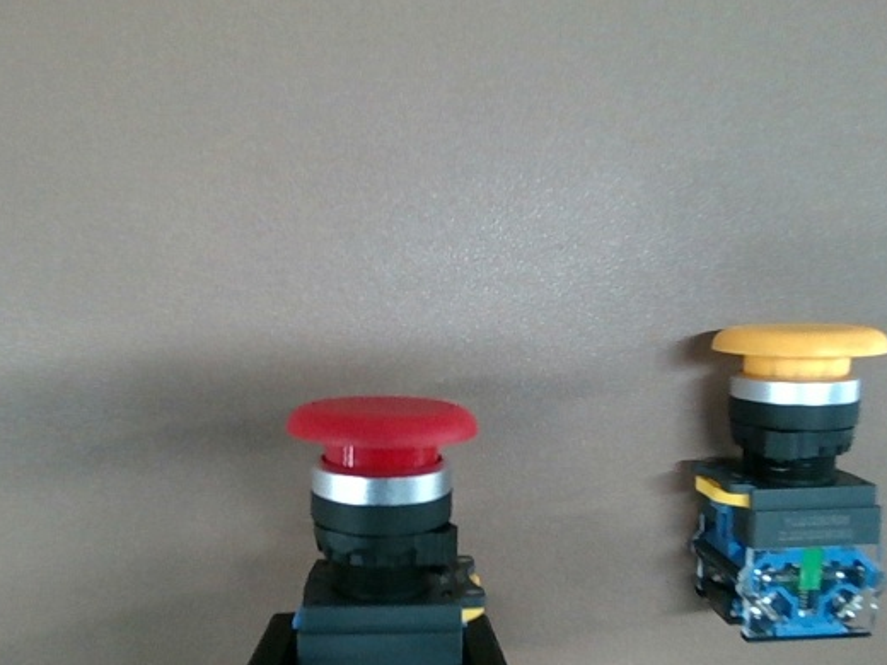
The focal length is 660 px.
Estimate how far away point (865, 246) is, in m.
0.18
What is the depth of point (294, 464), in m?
0.18
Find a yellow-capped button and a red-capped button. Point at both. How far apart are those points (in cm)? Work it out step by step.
Yellow-capped button: pixel (780, 350), depth: about 15.4 cm
Red-capped button: pixel (371, 435), depth: about 13.7 cm
Difference across the image: about 9.6 cm
Depth difference = 15.4 - 13.7 = 1.7 cm
Total distance = sqrt(difference across the image^2 + depth difference^2) = sqrt(9.6^2 + 1.7^2) = 9.7 cm
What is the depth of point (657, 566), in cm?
18.6
